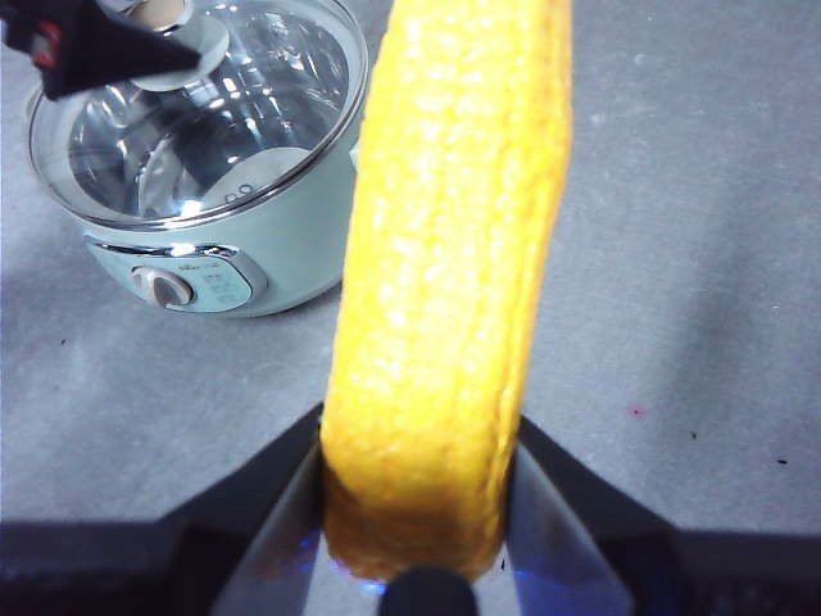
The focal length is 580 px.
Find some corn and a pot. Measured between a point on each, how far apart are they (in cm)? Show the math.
Corn: at (450, 271), depth ≈ 10.9 cm
Pot: at (213, 194), depth ≈ 51.8 cm
Offset across the image ≈ 21.2 cm
Depth offset = 51.8 - 10.9 = 40.9 cm
Distance = √(offset across the image² + depth offset²) = √(21.2² + 40.9²) = 46.1 cm
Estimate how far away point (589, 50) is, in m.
0.561
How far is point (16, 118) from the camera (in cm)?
63.5
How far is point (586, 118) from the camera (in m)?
0.520
